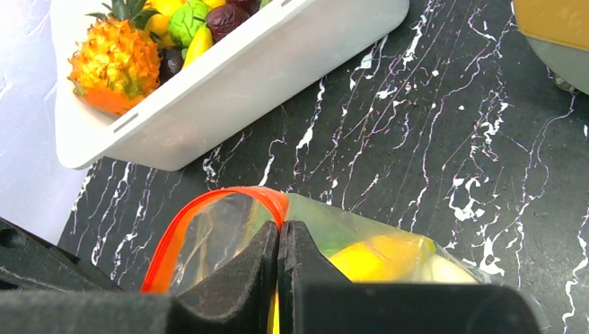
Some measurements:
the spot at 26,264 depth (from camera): 16.5 cm
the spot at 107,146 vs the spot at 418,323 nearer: The spot at 418,323
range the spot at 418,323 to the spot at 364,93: 41.6 cm
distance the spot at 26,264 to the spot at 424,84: 36.4 cm
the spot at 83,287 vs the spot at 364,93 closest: The spot at 83,287
